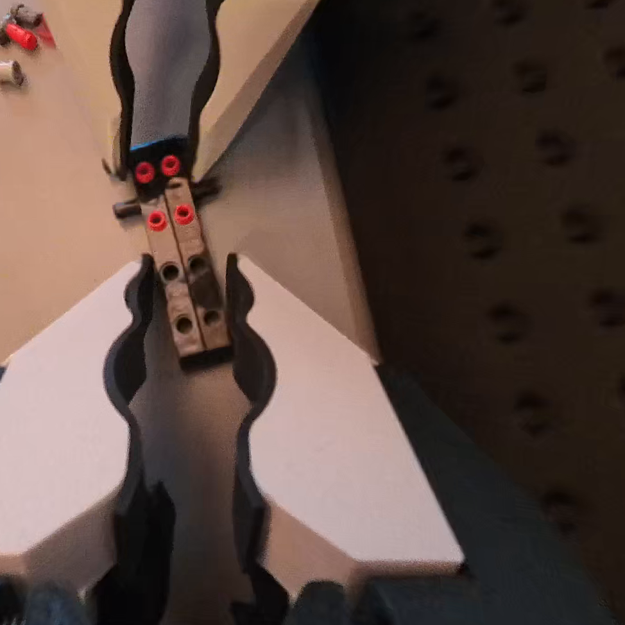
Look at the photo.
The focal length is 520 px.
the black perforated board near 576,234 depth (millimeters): 149
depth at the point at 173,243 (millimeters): 145
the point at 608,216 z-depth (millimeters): 151
